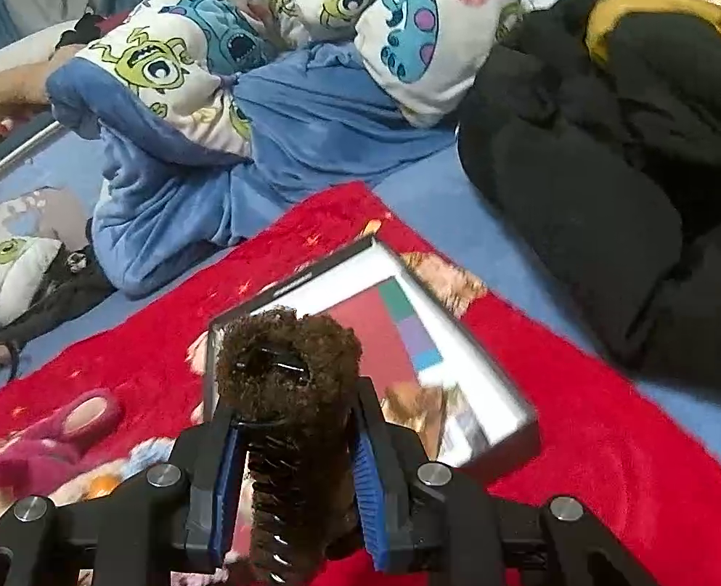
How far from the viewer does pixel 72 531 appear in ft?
0.189

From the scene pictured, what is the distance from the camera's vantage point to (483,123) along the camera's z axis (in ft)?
1.207

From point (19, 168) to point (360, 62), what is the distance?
109.0 centimetres

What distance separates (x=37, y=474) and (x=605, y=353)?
19.00 inches

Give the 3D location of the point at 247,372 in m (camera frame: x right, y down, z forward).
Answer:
(-0.026, 0.019, 0.100)

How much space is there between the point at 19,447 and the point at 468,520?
43.6 centimetres

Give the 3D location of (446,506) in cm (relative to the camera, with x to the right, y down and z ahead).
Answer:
(1.6, 3.8, 7.3)

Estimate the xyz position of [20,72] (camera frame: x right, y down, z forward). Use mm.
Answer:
(-991, -661, 921)

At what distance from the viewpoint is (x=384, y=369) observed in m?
0.354

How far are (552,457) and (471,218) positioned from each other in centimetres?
35.6

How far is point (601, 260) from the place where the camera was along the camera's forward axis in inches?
9.94

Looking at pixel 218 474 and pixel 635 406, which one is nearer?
pixel 218 474

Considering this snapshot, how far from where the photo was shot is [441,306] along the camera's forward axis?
345 mm

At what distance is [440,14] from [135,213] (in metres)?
0.707

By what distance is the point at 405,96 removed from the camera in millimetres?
788

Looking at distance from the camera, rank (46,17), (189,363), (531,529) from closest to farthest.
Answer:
(531,529) → (189,363) → (46,17)

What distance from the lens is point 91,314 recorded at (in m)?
0.888

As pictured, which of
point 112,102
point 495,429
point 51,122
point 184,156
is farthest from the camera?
point 51,122

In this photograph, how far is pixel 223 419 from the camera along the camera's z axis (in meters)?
0.096

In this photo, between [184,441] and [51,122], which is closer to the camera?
[184,441]

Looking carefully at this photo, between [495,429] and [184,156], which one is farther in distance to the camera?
[184,156]

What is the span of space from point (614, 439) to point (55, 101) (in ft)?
3.506

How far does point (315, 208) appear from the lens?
0.716 meters
